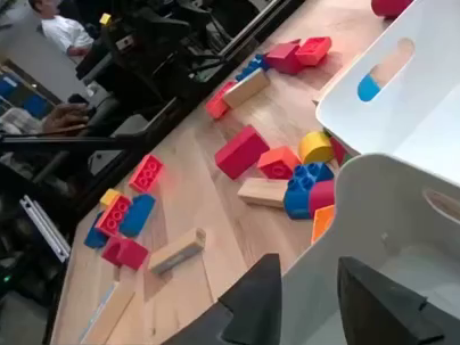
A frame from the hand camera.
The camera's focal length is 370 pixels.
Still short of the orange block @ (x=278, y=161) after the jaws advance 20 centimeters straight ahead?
yes
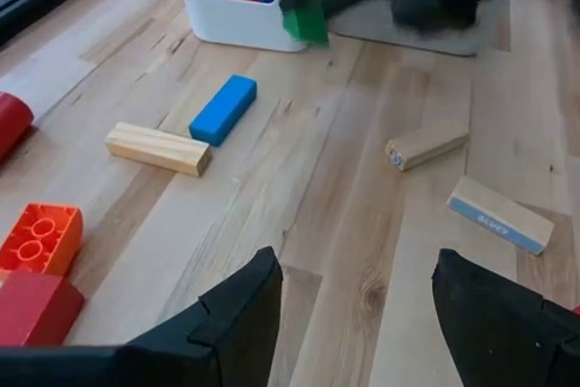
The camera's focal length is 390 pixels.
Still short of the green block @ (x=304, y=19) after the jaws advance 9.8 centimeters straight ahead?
yes
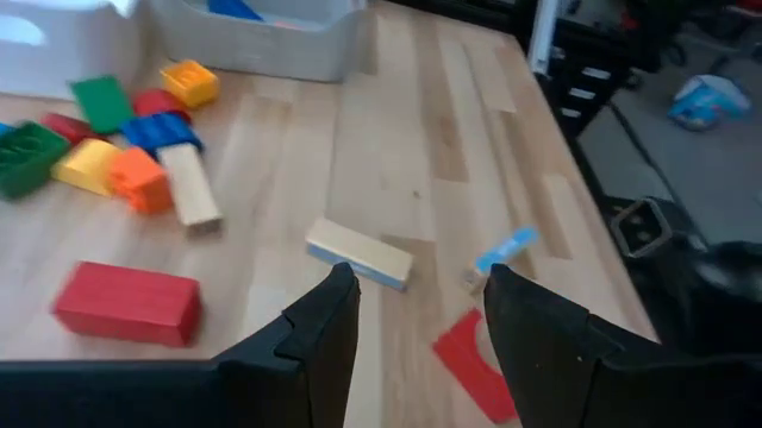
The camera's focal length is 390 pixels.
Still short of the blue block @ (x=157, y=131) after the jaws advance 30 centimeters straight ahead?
no
